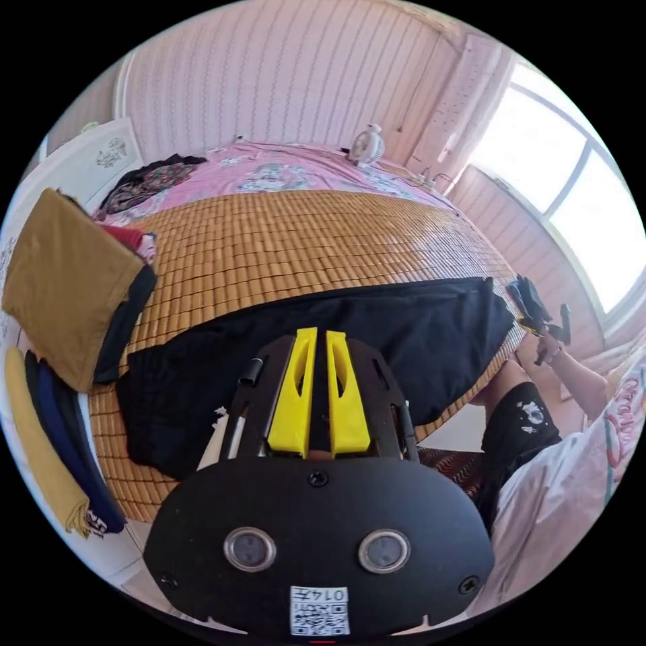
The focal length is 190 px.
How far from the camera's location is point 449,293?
0.47 m

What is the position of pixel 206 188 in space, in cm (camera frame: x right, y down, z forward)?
(-47.5, -56.5, 54.6)

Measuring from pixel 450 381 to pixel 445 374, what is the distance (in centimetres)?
2.1

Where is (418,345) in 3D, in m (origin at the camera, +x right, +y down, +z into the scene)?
(0.195, 0.034, 0.362)

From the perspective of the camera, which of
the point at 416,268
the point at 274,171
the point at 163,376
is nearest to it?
the point at 163,376

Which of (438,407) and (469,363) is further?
(469,363)

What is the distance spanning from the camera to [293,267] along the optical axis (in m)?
0.41

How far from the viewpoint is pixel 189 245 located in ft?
1.25

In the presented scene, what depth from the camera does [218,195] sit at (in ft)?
1.71

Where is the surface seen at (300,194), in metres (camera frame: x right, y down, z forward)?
(-0.090, -0.495, 0.593)

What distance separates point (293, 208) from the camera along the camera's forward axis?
1.753 feet

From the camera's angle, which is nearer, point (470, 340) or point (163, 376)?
point (163, 376)

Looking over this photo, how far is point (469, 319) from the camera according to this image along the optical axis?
442mm

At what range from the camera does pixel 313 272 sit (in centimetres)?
41.2

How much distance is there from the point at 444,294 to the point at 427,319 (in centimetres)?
14.0

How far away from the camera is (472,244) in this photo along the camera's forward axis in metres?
0.74

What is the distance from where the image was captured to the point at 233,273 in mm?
364

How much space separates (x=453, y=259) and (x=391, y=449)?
775mm

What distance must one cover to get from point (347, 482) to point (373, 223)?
2.252 feet

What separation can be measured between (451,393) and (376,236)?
1.593 ft

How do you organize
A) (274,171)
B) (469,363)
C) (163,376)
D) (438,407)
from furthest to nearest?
1. (274,171)
2. (469,363)
3. (438,407)
4. (163,376)

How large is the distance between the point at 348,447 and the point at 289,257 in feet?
1.40

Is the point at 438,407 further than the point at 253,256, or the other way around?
the point at 253,256
